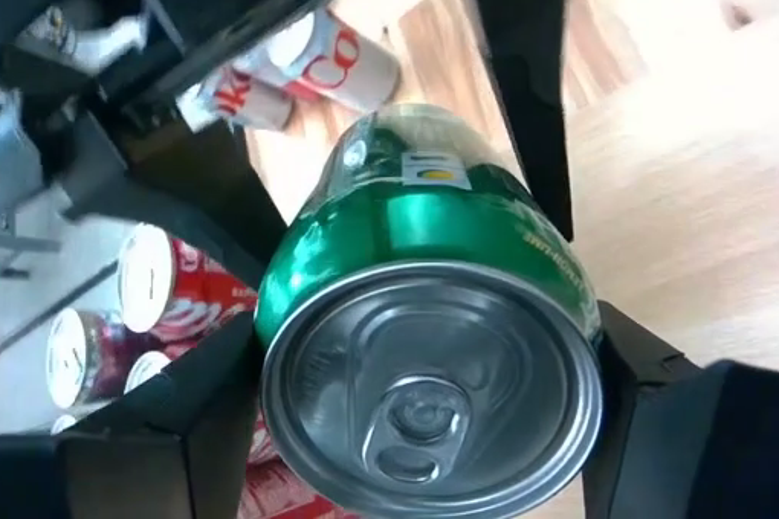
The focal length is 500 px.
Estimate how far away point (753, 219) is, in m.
0.188
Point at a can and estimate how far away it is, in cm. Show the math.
Position in the image: (433, 336)
Endpoints: (254, 319), (597, 307)
Size in the image = √((597 − 254)² + (319 − 307)²) = 343 px
Real size ≈ 5.7 cm
Distance = focal length × real size ÷ size in the image = 500 × 5.7 ÷ 343 = 8.3 cm
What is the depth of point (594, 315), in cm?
7.7
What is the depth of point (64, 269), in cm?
312.1
